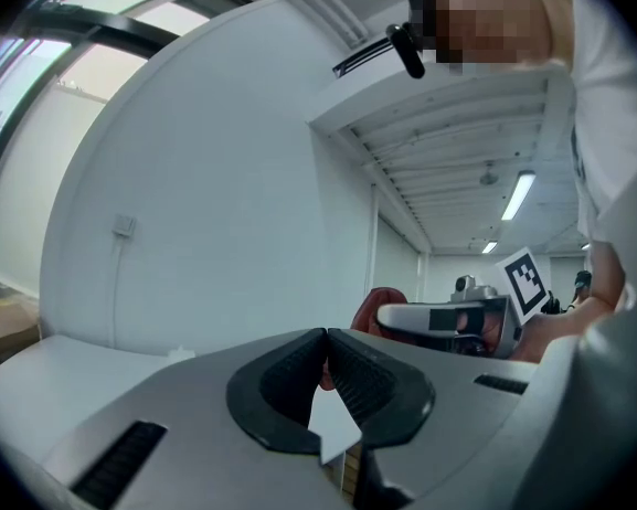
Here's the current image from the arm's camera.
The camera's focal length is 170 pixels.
Question: How far from the camera would you say pixel (343, 123) is? Tell me briefly.
Answer: The depth of pixel (343, 123) is 107.3 cm.

Question: Please report the distance between the lens and pixel (400, 135). Tell me briefly.
Answer: Along the camera's viewing axis, pixel (400, 135) is 130.8 cm out.

Question: What's the distance to pixel (400, 317) from the camera position? Tell me briefly.
Answer: Pixel (400, 317) sits 14.9 cm from the camera.

Question: Work out which of pixel (172, 189) and pixel (307, 199) is closer to the camera. Tell me briefly.
Answer: The nearer to the camera, of pixel (172, 189) and pixel (307, 199), is pixel (172, 189).

Question: Where along the depth axis is pixel (246, 149), counting from the camera? Tell me briefly.
Answer: The distance from the camera to pixel (246, 149) is 80.2 cm.

Question: From where this photo was taken, how far away is pixel (381, 254)? Tell me briefly.
Answer: In camera coordinates, pixel (381, 254) has a depth of 241.9 cm.

